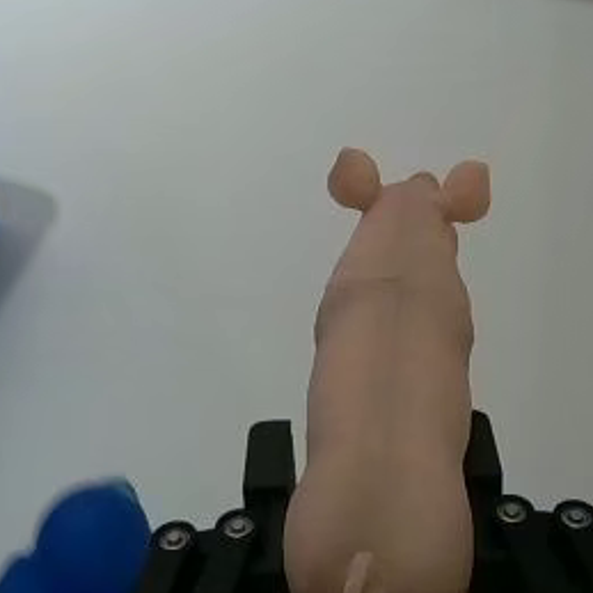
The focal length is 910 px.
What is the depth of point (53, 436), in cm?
26.5
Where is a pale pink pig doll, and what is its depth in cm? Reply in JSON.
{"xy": [378, 527], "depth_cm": 13.7}
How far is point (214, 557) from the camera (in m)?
0.142
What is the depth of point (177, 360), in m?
0.289
